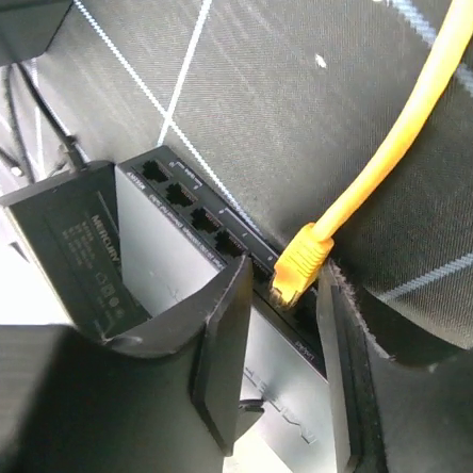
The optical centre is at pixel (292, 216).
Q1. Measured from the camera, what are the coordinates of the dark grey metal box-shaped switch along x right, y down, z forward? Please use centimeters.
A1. -11.4, -8.2, 16.6

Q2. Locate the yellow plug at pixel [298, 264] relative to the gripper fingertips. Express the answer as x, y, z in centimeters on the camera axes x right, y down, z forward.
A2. 0.5, -0.2, -1.0

